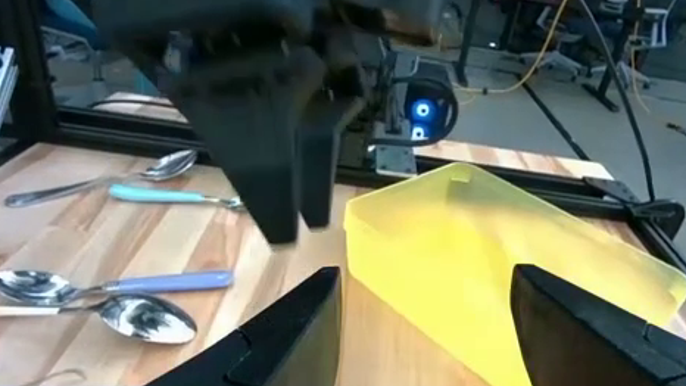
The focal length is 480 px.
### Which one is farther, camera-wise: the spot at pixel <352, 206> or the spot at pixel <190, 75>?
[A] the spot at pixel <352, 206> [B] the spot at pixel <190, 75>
[A] the spot at pixel <352, 206>

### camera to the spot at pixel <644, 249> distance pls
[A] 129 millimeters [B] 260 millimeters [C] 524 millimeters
[C] 524 millimeters

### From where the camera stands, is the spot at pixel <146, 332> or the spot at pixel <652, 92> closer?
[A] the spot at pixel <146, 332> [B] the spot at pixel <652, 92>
[A] the spot at pixel <146, 332>

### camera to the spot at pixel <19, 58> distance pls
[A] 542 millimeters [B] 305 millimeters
[A] 542 millimeters

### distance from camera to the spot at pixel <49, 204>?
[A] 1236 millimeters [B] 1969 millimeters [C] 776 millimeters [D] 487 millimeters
[D] 487 millimeters

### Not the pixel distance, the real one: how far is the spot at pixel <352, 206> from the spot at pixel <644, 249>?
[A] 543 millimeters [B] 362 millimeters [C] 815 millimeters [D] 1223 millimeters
[B] 362 millimeters

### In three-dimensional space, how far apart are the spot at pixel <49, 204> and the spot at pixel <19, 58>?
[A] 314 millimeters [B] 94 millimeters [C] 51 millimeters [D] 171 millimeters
[D] 171 millimeters

